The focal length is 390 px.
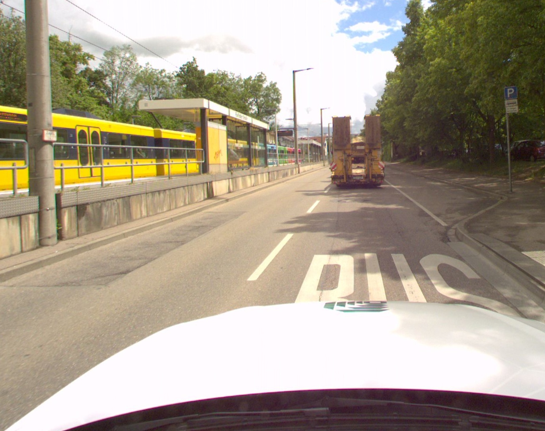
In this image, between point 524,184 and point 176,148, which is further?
point 524,184

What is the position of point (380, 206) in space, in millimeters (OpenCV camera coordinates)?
(3353, -256, 11621)

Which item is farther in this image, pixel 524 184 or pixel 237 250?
pixel 524 184

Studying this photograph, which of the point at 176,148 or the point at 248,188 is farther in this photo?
the point at 248,188

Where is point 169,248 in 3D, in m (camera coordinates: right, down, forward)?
(-1.71, 0.53, 7.44)

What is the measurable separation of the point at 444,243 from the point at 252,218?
5206 mm

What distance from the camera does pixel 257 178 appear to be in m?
21.1

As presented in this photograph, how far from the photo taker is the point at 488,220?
7511 millimetres

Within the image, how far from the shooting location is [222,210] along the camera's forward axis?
1236 cm

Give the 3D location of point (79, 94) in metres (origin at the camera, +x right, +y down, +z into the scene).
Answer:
(-16.39, -10.58, 36.44)

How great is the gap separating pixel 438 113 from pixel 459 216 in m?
16.2

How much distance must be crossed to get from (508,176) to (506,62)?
781 centimetres

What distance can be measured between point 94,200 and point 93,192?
0.63ft

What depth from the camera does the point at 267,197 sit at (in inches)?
614

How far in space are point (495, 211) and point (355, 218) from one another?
11.1 feet

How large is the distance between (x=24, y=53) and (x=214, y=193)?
841 centimetres

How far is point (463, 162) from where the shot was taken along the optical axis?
29402 millimetres

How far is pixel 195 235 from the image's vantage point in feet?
28.2

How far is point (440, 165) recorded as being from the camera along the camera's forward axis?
114ft

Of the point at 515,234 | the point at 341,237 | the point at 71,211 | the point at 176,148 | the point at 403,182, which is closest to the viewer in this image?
the point at 515,234

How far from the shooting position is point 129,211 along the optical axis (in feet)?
32.3

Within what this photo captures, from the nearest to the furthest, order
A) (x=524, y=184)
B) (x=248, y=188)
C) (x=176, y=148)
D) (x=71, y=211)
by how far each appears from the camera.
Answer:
1. (x=71, y=211)
2. (x=176, y=148)
3. (x=524, y=184)
4. (x=248, y=188)

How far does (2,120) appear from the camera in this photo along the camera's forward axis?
13669 millimetres
